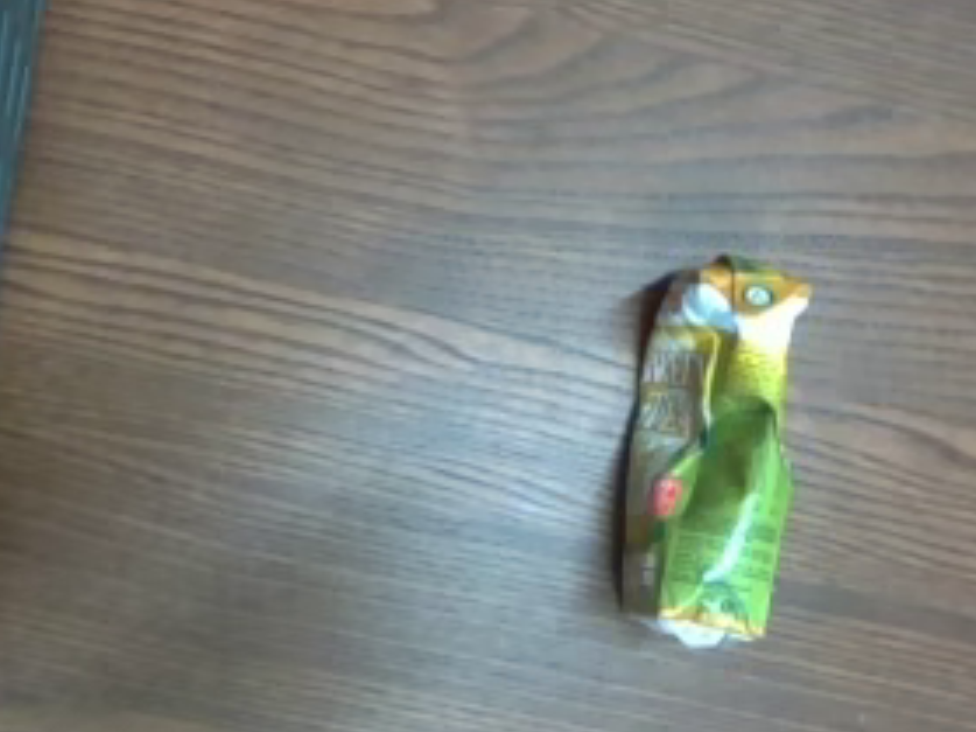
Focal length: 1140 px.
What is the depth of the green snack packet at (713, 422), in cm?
40.1
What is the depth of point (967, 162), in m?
0.453
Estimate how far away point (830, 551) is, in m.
0.437
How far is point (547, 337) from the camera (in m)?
0.430
